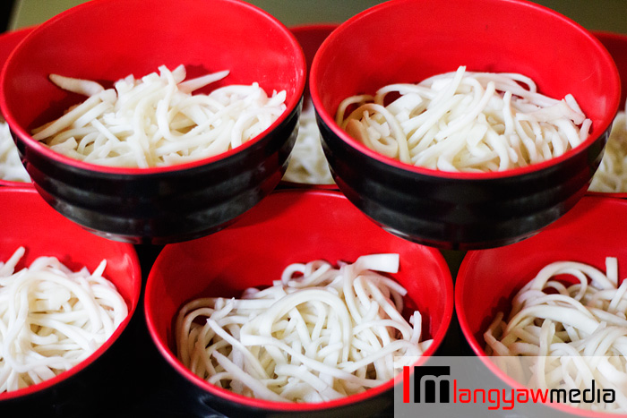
The bowl rim at (286, 404) has a width of 13.0 cm.
Relative to the camera, the bowl rim at (286, 404) sits at a depth of 39.4 cm.
